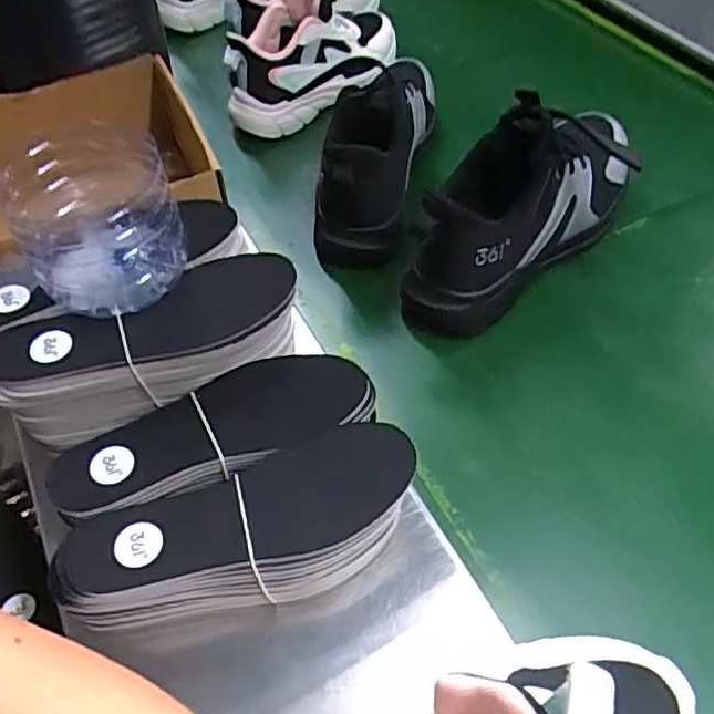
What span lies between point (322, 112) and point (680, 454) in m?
0.507

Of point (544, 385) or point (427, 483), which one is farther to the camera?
point (544, 385)

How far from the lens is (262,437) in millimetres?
433

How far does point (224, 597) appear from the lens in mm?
400

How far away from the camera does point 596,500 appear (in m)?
0.474

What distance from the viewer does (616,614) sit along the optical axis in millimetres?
427

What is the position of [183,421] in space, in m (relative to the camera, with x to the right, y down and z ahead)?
(-0.117, 0.043, 0.456)

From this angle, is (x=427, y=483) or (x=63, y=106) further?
(x=63, y=106)

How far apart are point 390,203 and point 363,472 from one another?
28.3 cm

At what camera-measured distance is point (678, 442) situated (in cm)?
49.8

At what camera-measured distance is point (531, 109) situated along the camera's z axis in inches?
20.57

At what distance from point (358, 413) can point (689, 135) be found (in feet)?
1.877

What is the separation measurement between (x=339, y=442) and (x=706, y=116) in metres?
0.630

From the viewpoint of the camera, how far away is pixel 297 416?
441 millimetres

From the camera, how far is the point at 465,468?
0.509 metres

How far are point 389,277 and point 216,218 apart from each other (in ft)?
0.602

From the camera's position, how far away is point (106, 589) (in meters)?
0.375

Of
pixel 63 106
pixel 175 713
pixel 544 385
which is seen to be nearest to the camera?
pixel 175 713

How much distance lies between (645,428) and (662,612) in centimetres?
13.7

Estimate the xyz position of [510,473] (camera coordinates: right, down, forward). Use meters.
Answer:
(0.113, 0.086, 0.499)

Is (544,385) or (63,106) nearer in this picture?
(544,385)

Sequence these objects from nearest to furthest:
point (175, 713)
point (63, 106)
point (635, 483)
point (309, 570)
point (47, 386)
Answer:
point (175, 713), point (309, 570), point (47, 386), point (635, 483), point (63, 106)

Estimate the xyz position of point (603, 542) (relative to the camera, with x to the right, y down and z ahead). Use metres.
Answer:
(0.166, 0.125, 0.455)
